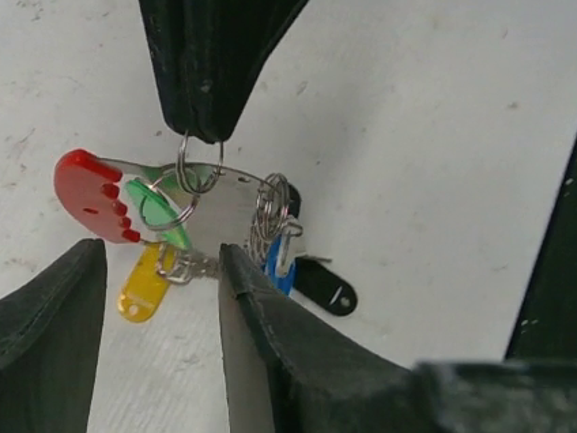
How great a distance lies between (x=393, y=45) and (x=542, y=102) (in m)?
0.09

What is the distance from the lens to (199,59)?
0.15 metres

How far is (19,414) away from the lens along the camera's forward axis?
2.87 inches

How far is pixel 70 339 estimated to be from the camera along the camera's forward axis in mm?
104

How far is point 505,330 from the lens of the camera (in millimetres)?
337

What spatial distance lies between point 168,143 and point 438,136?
0.526 ft

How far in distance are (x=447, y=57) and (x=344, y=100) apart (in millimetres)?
70

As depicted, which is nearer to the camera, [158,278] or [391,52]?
[158,278]

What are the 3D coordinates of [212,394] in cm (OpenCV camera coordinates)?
(-4.1, 9.3, 31.2)

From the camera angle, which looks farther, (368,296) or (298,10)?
(368,296)

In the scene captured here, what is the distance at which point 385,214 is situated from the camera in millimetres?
349

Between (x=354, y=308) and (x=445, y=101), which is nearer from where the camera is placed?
(x=354, y=308)

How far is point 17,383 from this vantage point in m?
0.07

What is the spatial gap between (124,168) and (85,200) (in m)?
0.03

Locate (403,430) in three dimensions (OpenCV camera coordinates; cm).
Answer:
(0.7, 1.3, 3.8)

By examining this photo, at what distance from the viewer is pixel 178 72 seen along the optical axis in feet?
0.52

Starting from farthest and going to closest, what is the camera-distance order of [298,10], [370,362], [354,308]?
1. [354,308]
2. [298,10]
3. [370,362]

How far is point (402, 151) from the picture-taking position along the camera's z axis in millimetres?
361

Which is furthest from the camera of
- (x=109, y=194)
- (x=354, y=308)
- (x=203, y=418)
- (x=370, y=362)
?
(x=354, y=308)

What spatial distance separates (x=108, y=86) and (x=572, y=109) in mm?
280

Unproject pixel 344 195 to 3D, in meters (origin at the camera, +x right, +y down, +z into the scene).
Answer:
(0.031, -0.012, 0.350)

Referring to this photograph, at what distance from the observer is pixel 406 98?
372 millimetres

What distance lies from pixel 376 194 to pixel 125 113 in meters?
0.16
